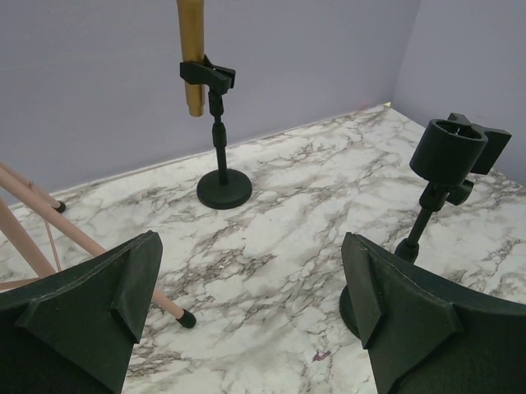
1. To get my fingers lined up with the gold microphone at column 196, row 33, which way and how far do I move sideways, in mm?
Left by 91 millimetres.
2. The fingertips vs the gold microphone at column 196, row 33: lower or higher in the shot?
Lower.
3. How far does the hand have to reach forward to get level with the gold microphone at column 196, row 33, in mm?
389 millimetres.
